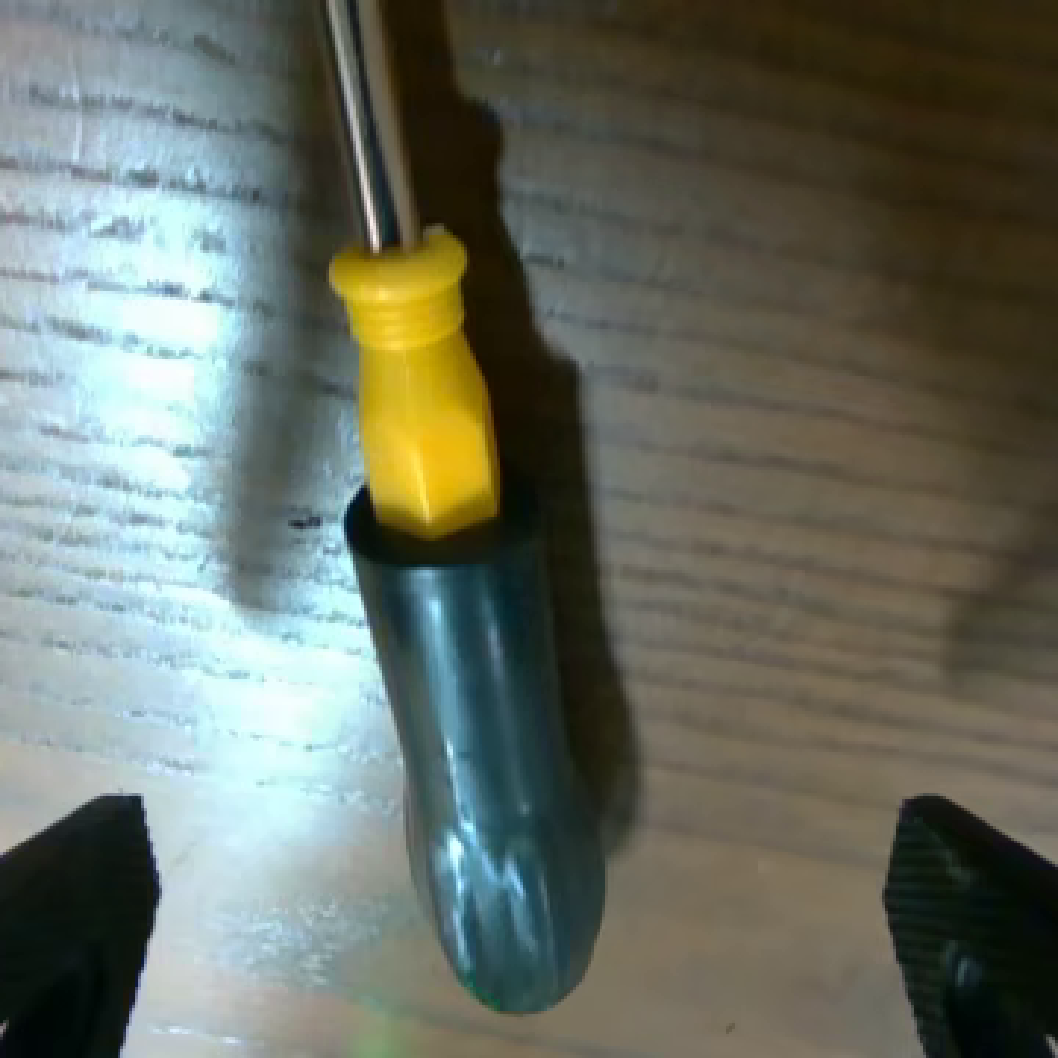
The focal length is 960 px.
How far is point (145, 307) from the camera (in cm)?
8.7
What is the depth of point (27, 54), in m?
0.074
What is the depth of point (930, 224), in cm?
7.7
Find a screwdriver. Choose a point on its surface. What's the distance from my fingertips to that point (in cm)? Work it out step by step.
Where the fingertips would meet: pixel (512, 875), depth ≈ 9.5 cm
Screwdriver: pixel (442, 518), depth ≈ 8.1 cm
Forward = object depth − fingertip depth = 8.1 − 9.5 = -1.4 cm
Right of the fingertips ≈ -0.6 cm
Down from the fingertips ≈ -3.5 cm
Total distance = √(forward² + right² + down²) = √((-1.4)² + (-0.6)² + (-3.5)²) = 3.8 cm
